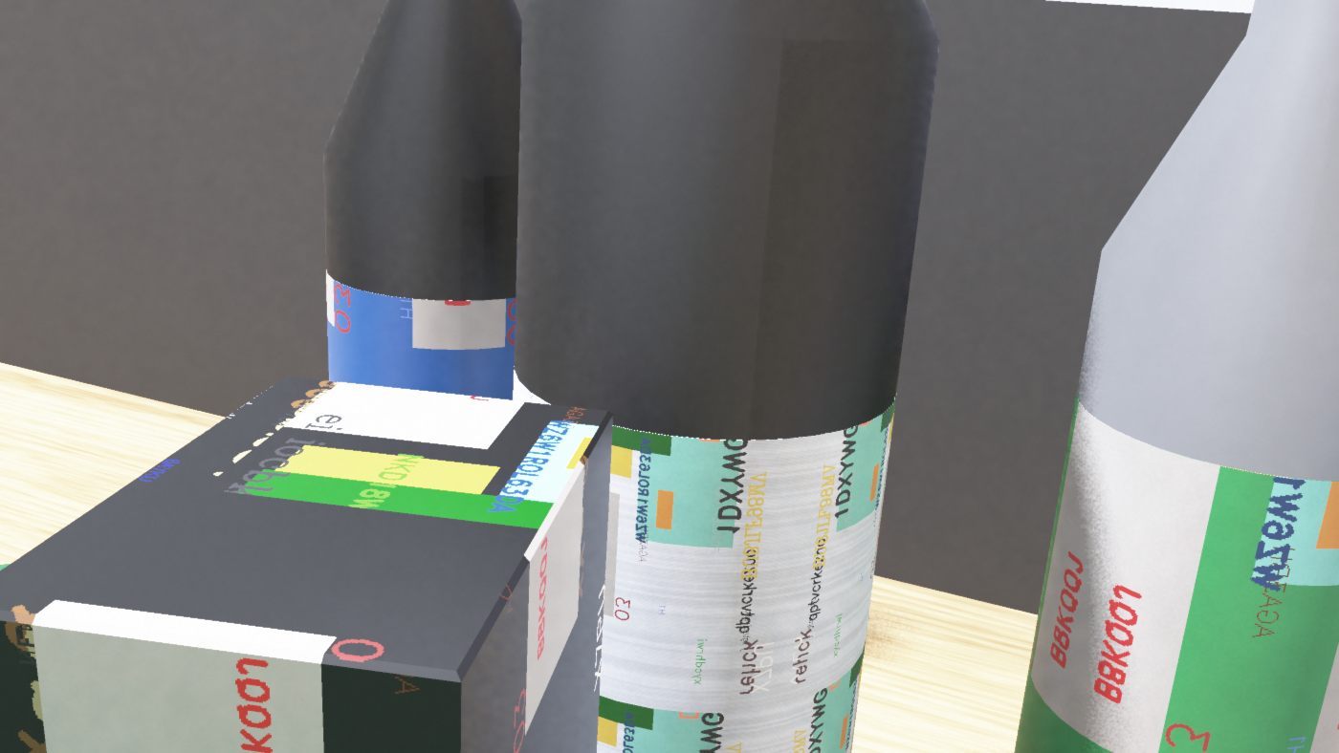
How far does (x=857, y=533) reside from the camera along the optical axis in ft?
0.871

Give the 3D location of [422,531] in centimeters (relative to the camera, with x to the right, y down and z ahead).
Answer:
(-3.2, 2.0, 15.9)

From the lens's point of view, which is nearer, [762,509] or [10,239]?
[762,509]

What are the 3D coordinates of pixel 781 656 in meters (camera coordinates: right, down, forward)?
(0.024, 0.060, 0.261)

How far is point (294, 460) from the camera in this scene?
179mm

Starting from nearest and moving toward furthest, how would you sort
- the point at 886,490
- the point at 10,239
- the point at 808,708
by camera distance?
the point at 808,708
the point at 886,490
the point at 10,239

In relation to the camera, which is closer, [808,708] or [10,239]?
[808,708]

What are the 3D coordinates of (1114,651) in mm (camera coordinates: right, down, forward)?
(104, 64, 283)

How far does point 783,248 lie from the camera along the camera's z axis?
23.1 cm

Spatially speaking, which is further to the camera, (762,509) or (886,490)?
(886,490)

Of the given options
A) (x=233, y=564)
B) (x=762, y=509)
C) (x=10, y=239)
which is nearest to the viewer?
(x=233, y=564)

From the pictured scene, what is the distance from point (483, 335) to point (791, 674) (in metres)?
0.143

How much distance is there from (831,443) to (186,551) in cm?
13.7

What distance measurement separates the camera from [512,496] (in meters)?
0.172

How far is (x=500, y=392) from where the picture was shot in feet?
1.187

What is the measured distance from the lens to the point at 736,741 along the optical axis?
26.4 centimetres

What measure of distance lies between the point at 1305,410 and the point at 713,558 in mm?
125

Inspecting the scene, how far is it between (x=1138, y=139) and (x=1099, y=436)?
0.661 feet

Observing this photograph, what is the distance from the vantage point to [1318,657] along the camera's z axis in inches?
10.54

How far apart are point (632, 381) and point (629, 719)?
7.7 cm

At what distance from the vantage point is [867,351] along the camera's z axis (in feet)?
0.818

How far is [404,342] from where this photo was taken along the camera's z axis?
0.352 m

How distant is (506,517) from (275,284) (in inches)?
19.57
